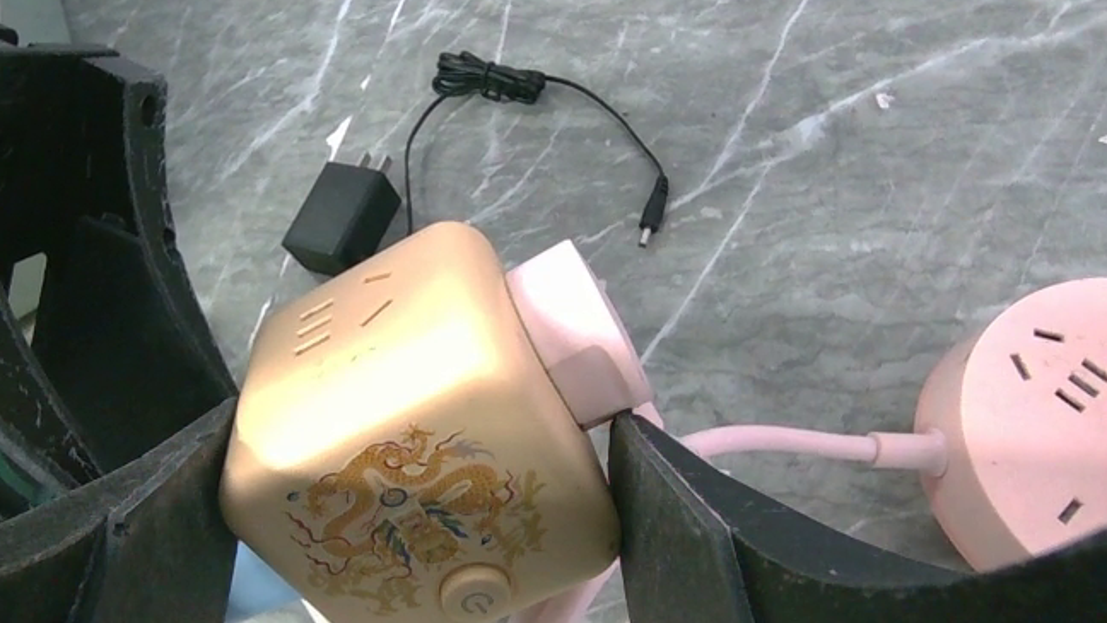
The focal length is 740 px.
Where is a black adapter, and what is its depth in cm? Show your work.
Location: (351, 203)
Edge pixels: (309, 191), (383, 234)
Apparent size = √((383 - 309)² + (234 - 191)²) = 86 px
Physical size ≈ 4.0 cm
Depth = focal length · physical size / apparent size = 740 · 4.0 / 86 = 34.4 cm
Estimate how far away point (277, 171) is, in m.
0.406
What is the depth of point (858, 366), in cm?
26.4
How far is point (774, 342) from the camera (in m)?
0.277
